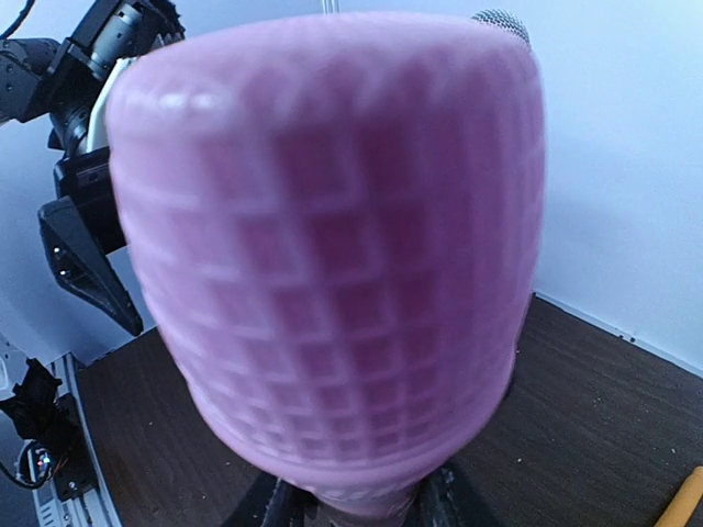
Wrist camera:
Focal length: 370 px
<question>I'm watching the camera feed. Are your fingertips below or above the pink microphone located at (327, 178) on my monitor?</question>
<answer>below</answer>
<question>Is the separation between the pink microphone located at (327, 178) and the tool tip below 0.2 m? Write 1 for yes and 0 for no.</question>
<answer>1</answer>
